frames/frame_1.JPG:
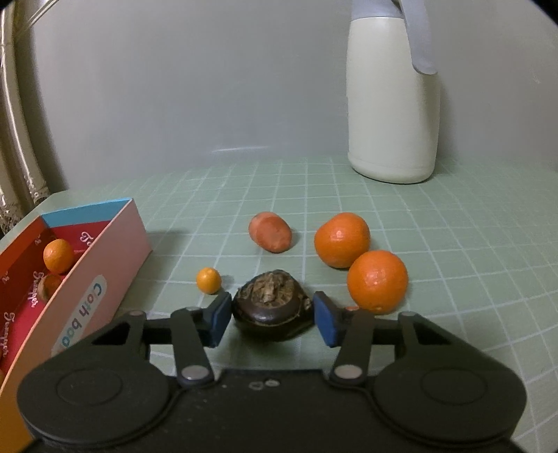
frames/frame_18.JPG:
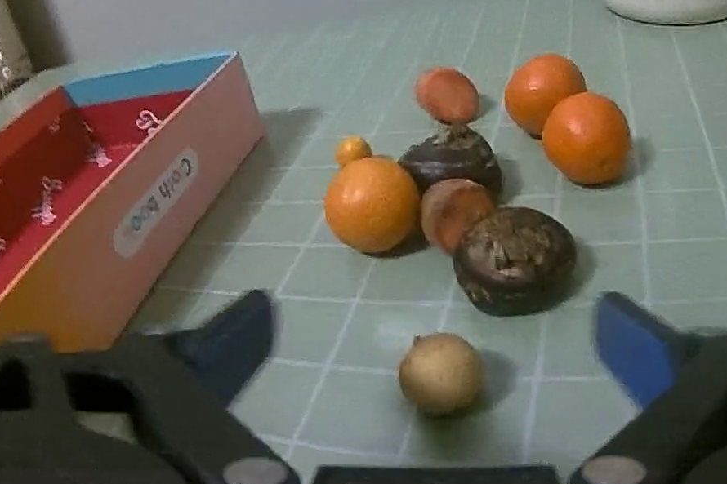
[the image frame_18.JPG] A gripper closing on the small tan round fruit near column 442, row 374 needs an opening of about 2.6cm.
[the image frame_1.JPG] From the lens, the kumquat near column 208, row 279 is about 17.8cm away.
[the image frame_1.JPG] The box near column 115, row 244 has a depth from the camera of 18.2cm.
